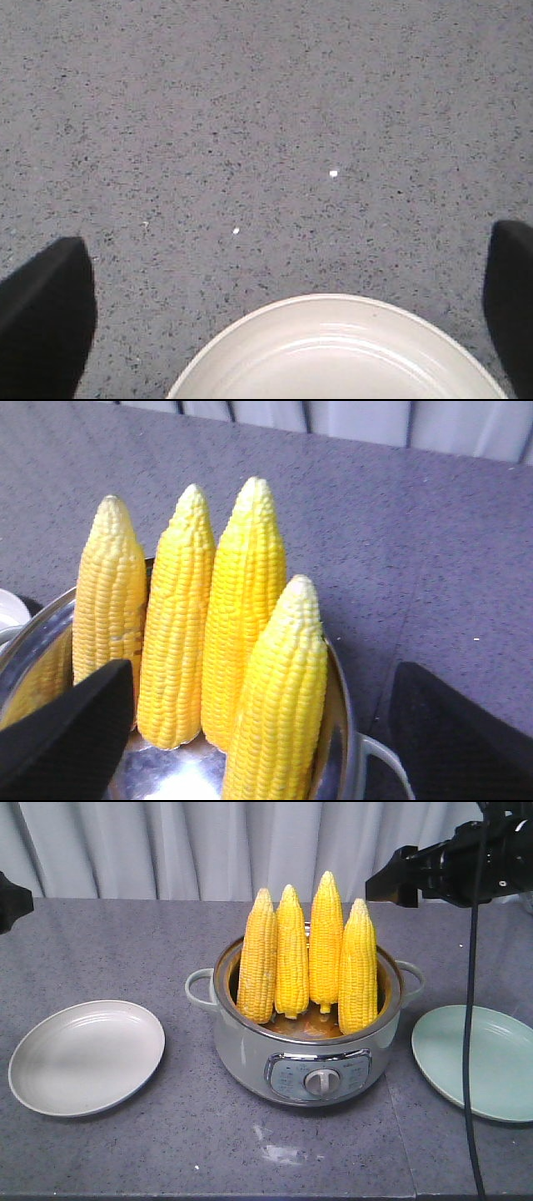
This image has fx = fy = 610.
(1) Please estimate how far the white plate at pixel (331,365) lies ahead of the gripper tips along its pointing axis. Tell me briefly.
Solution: Around 6.7 inches forward.
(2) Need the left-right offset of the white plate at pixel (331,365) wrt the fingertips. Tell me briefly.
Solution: Roughly 1.1 inches right.
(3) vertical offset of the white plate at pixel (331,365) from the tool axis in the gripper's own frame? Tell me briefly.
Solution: 7.4 inches down in the tool frame.
